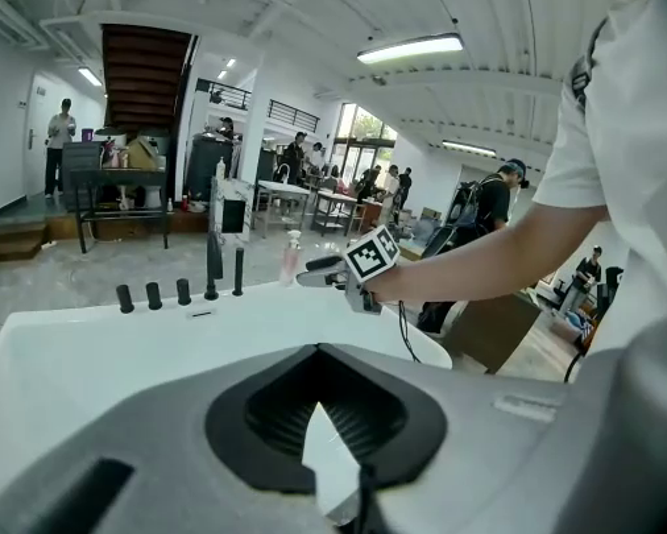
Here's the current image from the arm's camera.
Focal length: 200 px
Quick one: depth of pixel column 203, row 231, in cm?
241.3 cm, roughly.
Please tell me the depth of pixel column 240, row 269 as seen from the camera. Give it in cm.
The depth is 68.9 cm.
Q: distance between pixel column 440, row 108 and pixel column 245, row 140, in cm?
Close to 350.2 cm.
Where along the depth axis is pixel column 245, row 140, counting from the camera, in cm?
It's roughly 220.6 cm from the lens.
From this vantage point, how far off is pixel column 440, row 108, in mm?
Depth: 2877 mm.
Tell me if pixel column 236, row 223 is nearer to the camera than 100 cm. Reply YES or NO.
NO
